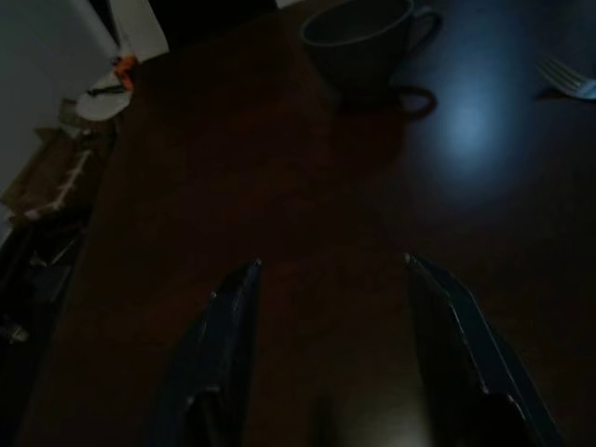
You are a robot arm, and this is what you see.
Query: which is nearer, the surface at <487, 387> or the surface at <520, 245>
Answer in a sentence.
Result: Weighing the surface at <487, 387> against the surface at <520, 245> for camera distance, the nearer is the surface at <487, 387>.
Query: which is nearer, the surface at <171, 316> or the surface at <329, 143>
Answer in a sentence.
Result: Weighing the surface at <171, 316> against the surface at <329, 143> for camera distance, the nearer is the surface at <171, 316>.
Query: which is nearer, the surface at <519, 78> or the surface at <216, 354>
Answer in a sentence.
Result: Weighing the surface at <519, 78> against the surface at <216, 354> for camera distance, the nearer is the surface at <216, 354>.
Query: What's the depth to the surface at <318, 141>? Answer in a sentence.
Result: The depth of the surface at <318, 141> is 320 millimetres.
Query: How far apart, point to point, are the surface at <487, 387> and the surface at <318, 141>? Reply in plain English.
Result: Straight-line distance, the surface at <487, 387> to the surface at <318, 141>: 273 millimetres.
Query: Measure how far the surface at <171, 316> and the surface at <519, 78> are from each other. Answer in a sentence.
Result: The 3D distance between the surface at <171, 316> and the surface at <519, 78> comes to 315 millimetres.
